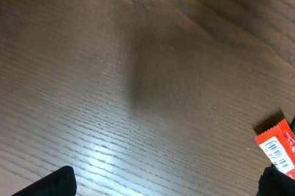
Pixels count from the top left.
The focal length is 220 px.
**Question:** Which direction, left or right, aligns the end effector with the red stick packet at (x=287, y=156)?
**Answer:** Right

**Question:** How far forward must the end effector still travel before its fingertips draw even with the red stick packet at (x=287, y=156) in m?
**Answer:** 0.078 metres

